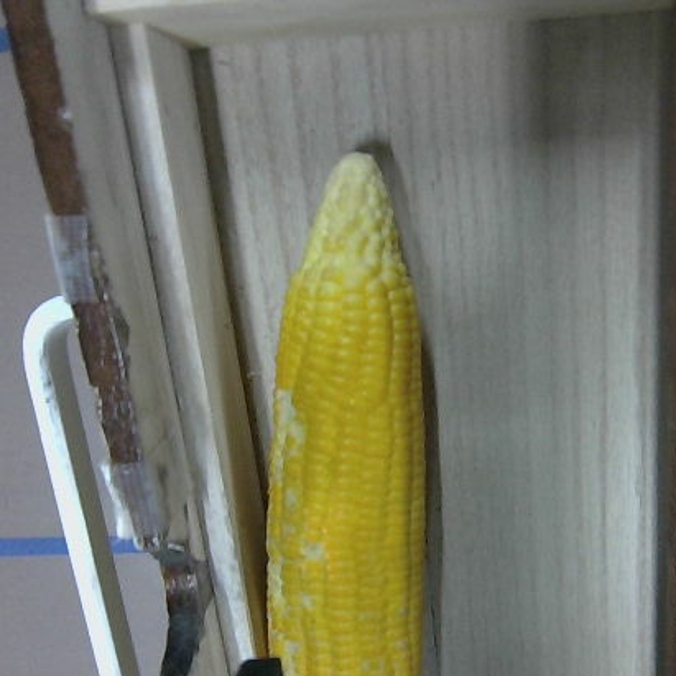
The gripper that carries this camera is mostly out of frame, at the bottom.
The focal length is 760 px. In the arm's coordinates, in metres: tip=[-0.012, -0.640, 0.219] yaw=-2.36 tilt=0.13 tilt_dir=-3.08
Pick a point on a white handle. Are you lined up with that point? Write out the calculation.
White handle: pixel (50, 328)
Going straight down, the gripper lands at: (458, 498)
Offset right in the image ≈ -0.120 m
Offset up in the image ≈ 0.067 m
Image right, in the arm's axes = (cos(yaw), sin(yaw)) = (cos(-2.36), sin(-2.36)) = (-0.710, -0.704)
Image up, in the arm's axes = (-sin(yaw), cos(yaw)) = (0.704, -0.710)
Move = offset right * image right + offset up * image up = -0.120 * (-0.710, -0.704) + 0.067 * (0.704, -0.710) = (0.132, 0.037) m
Target = tip + move = (-0.012, -0.640) + (0.132, 0.037) = (0.120, -0.603) m
Distance to move = sqrt(0.132^2 + 0.037^2) = 0.137 m
Lined up (within 0.02 m)? 0.137 >= 0.02, so no
